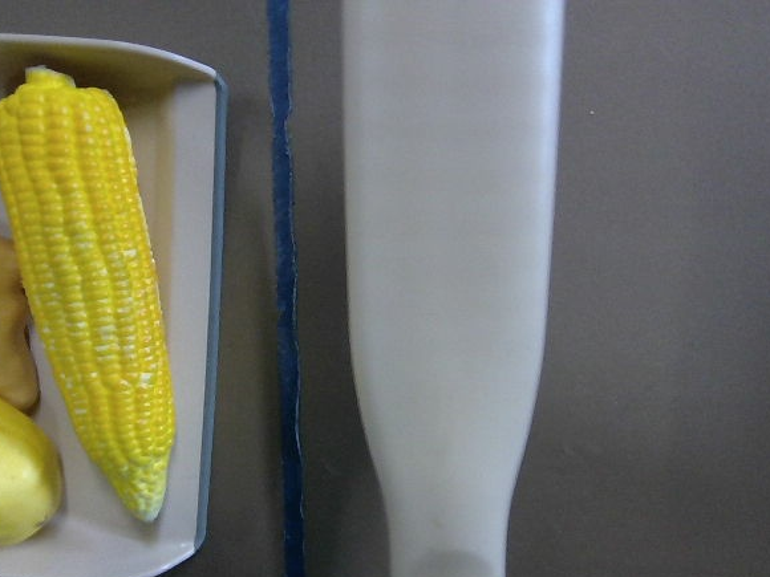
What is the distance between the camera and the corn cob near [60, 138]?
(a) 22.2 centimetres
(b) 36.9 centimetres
a
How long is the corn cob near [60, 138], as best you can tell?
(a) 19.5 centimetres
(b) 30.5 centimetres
a
